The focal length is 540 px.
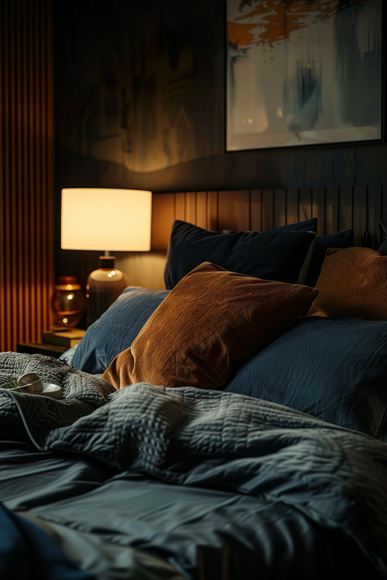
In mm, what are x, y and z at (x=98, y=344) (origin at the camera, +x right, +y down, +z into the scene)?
(-342, 193, 1923)

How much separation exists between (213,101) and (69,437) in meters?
2.11

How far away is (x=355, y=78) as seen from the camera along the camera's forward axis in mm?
2279

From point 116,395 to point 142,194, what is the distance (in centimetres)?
162

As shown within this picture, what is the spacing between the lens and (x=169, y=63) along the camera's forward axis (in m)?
2.85

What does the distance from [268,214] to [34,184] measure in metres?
1.57

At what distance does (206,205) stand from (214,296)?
1.18 meters

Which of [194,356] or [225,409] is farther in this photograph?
[194,356]

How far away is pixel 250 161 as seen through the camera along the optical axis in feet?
8.61

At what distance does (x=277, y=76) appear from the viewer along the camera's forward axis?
247 centimetres

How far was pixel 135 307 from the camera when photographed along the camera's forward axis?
6.40 ft

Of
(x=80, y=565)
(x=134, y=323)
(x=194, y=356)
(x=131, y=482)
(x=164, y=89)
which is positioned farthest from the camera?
(x=164, y=89)

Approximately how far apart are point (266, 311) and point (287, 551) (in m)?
0.80

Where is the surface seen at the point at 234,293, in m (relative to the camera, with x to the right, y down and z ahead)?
(0.12, 0.01, 1.58)

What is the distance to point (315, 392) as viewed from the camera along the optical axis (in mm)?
1283

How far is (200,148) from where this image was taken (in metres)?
2.79

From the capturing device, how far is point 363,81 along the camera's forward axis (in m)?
2.26

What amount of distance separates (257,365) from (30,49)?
267 centimetres

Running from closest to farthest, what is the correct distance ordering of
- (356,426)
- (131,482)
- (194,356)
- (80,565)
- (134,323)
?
(80,565) → (131,482) → (356,426) → (194,356) → (134,323)

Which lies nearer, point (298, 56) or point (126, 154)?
point (298, 56)

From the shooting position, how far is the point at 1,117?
3.10 m

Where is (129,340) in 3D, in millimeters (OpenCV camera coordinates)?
(-219, 172, 1842)
